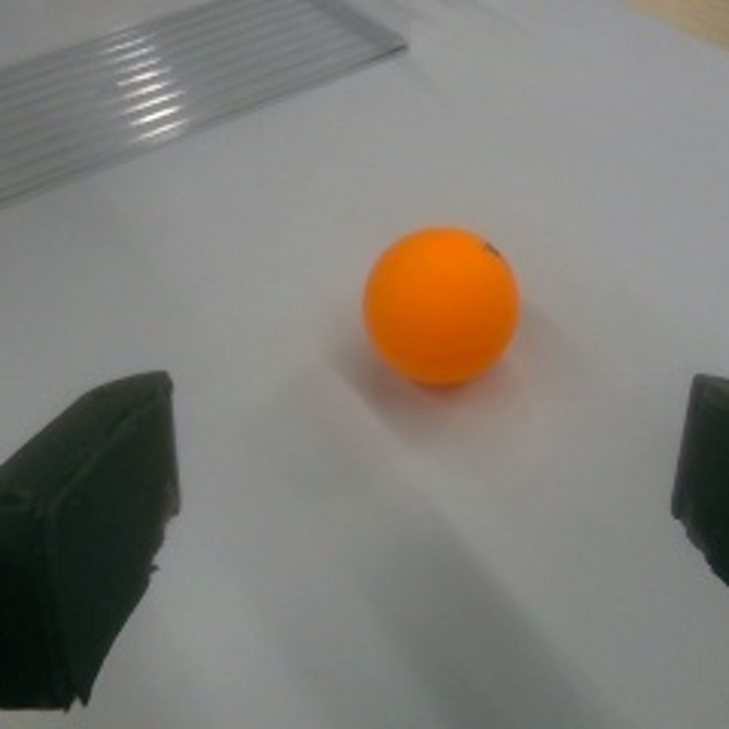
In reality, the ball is 40 mm wide.
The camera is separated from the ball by 158 mm.
